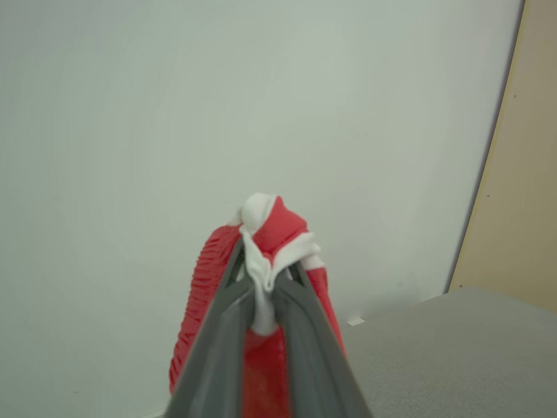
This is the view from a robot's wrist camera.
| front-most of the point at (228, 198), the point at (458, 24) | the point at (228, 198) |
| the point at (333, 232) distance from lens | 912 millimeters |
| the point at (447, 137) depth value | 1207 millimeters |
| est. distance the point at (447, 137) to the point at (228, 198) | 1009 millimeters |
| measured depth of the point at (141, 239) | 560 millimeters |
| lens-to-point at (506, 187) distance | 1109 millimeters |
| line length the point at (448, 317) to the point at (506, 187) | 624 millimeters |
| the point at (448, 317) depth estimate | 803 millimeters |
